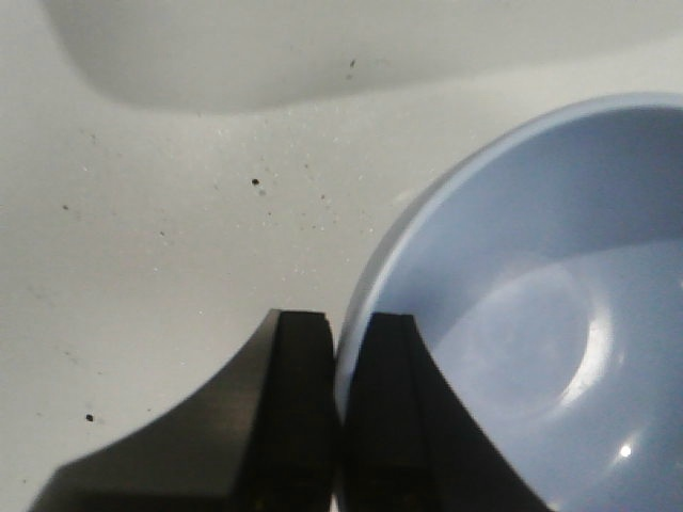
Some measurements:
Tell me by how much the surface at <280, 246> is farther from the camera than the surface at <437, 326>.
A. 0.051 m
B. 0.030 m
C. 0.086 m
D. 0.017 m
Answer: A
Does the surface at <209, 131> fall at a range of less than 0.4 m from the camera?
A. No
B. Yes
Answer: B
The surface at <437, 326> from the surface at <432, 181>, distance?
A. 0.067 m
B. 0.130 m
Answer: A
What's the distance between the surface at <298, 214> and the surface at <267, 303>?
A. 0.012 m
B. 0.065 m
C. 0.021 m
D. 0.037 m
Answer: D
